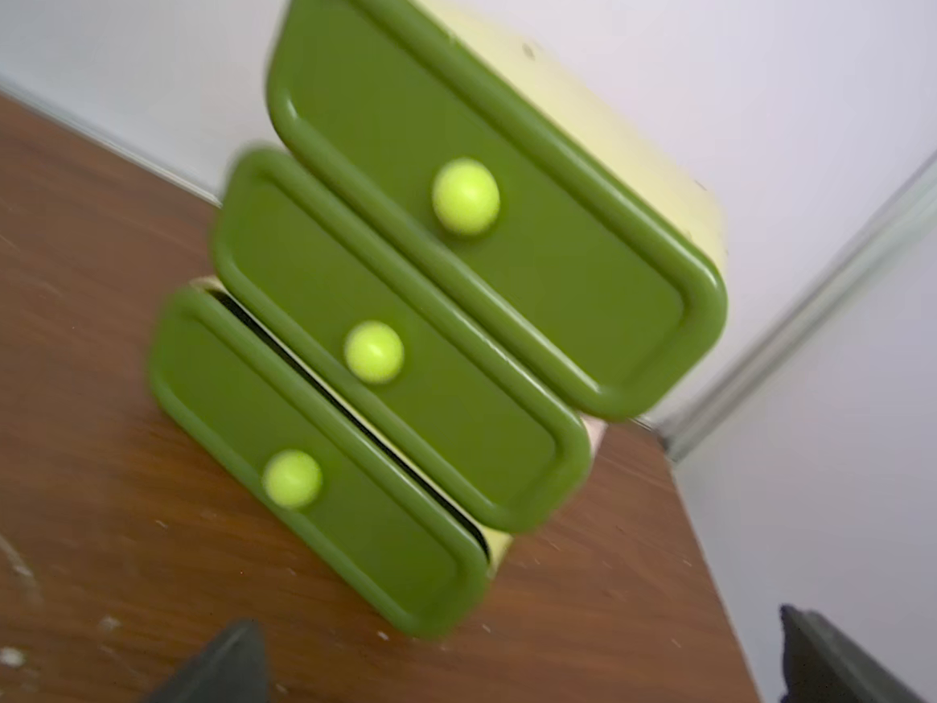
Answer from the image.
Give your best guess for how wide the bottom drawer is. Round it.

Approx. 6 cm.

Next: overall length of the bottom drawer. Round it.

Approx. 20 cm.

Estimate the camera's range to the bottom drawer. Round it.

Approx. 26 cm.

